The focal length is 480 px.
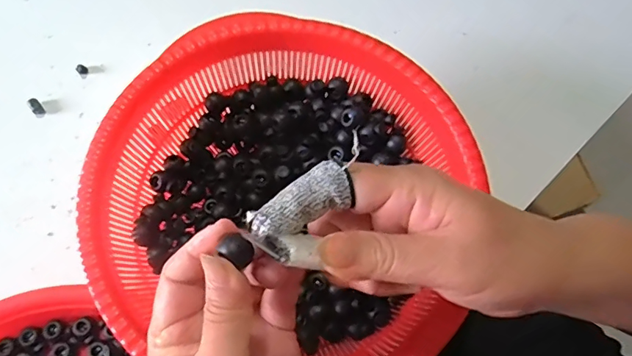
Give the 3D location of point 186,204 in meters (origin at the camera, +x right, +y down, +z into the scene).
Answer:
(-0.095, 0.020, 0.339)

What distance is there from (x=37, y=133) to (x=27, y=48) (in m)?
0.078

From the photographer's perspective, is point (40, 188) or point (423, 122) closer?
point (423, 122)

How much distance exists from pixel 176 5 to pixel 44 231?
8.70 inches

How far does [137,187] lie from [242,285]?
16.0 centimetres

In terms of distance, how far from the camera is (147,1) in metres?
0.421

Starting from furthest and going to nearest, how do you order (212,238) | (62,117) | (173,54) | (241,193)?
(62,117) > (241,193) > (173,54) > (212,238)

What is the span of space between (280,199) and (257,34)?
0.156m

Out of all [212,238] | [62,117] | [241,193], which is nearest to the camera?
[212,238]

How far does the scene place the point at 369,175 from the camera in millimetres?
208

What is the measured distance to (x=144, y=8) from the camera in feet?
1.370

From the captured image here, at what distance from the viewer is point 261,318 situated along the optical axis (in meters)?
0.225

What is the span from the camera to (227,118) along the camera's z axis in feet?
1.133

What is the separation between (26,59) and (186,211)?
0.643 ft

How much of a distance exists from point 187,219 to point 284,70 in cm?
12.8

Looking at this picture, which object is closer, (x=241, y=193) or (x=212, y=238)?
(x=212, y=238)

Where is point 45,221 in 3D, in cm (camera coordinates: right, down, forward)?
(-20.7, 3.3, 35.0)

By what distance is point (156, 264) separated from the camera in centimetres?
30.6

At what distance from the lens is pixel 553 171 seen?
0.536m

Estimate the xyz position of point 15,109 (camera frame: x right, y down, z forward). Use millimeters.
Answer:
(-242, -55, 375)

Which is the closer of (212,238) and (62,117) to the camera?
(212,238)

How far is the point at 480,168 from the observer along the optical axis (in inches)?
11.52

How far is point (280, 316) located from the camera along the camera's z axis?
0.223 metres
